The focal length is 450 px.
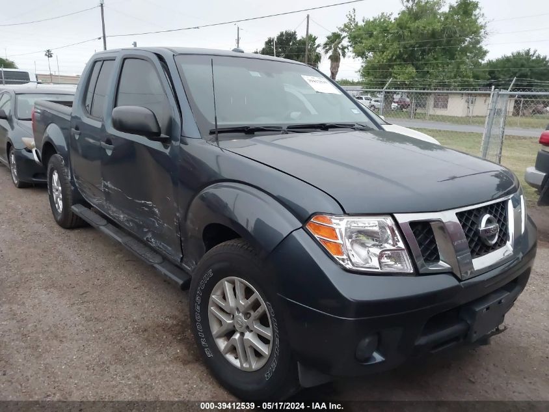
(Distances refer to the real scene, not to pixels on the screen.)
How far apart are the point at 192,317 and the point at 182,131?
113cm

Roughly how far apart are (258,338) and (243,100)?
163 centimetres

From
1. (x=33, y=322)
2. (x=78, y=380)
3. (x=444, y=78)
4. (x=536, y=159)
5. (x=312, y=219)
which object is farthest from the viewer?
(x=444, y=78)

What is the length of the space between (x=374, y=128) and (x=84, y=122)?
2.56 m

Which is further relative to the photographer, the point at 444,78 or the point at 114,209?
the point at 444,78

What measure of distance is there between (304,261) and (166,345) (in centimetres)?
149

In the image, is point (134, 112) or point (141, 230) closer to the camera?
point (134, 112)

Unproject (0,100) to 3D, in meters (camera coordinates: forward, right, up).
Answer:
(8.28, -5.09, 1.96)

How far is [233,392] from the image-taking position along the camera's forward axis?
7.75 ft

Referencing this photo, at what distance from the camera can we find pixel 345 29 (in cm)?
4393

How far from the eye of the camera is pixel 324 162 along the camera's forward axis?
2318mm

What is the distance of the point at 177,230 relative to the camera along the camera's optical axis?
2.83 meters

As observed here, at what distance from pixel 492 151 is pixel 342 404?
7909 millimetres

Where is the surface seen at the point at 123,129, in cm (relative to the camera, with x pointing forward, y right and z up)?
(282, -96, 49)

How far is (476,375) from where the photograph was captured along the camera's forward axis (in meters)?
2.69

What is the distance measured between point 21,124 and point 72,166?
352 centimetres

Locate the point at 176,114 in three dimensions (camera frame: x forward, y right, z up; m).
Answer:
(2.81, -0.62, 0.57)

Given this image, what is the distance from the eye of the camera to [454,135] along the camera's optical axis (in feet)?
45.9

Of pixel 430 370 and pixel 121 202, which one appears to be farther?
pixel 121 202

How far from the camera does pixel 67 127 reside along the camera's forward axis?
14.7ft

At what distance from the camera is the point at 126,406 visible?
2.34 meters

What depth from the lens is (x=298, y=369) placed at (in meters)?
2.03

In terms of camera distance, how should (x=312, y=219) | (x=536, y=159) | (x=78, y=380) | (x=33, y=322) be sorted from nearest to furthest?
(x=312, y=219) → (x=78, y=380) → (x=33, y=322) → (x=536, y=159)
